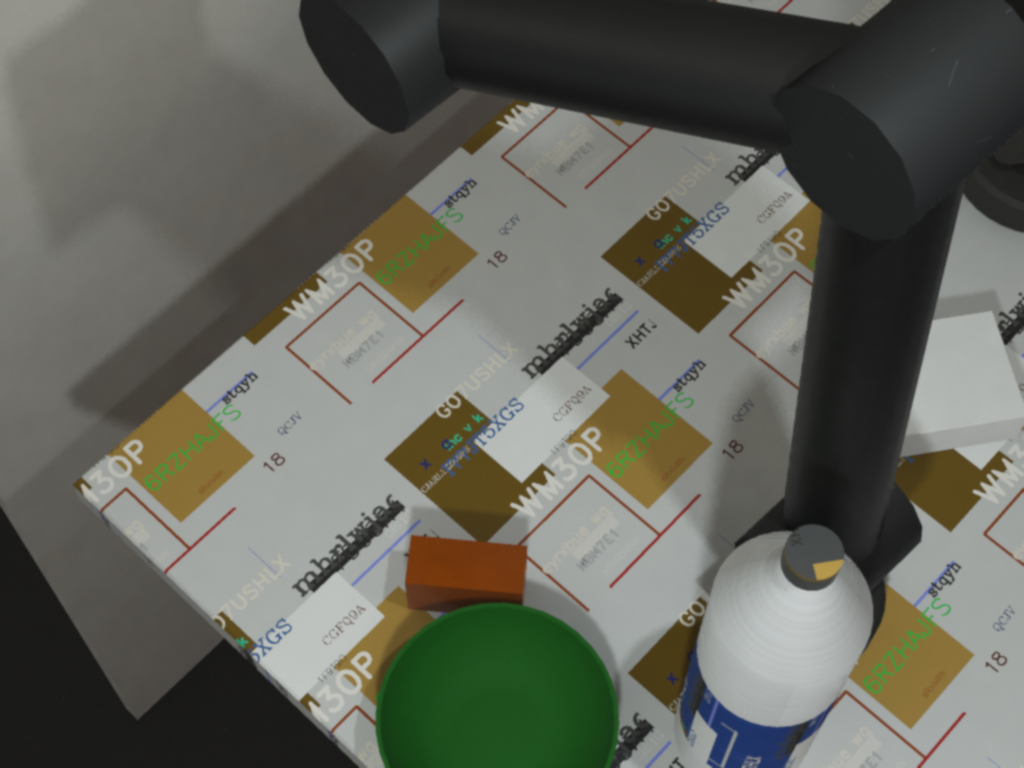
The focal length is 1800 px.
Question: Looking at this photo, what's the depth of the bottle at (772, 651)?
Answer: The distance between the lens and the bottle at (772, 651) is 0.95 metres.

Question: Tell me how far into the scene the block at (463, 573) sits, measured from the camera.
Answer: The distance between the lens and the block at (463, 573) is 1.18 metres.

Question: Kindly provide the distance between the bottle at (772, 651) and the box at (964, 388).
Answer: The direct distance between the bottle at (772, 651) and the box at (964, 388) works out to 0.38 metres.

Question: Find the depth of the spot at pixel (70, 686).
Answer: Measured from the camera, the spot at pixel (70, 686) is 2.15 metres away.

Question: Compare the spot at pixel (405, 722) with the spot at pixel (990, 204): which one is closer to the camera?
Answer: Of the spot at pixel (405, 722) and the spot at pixel (990, 204), nearest the camera position is the spot at pixel (405, 722).

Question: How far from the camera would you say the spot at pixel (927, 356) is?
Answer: In camera coordinates, the spot at pixel (927, 356) has a depth of 1.27 metres.

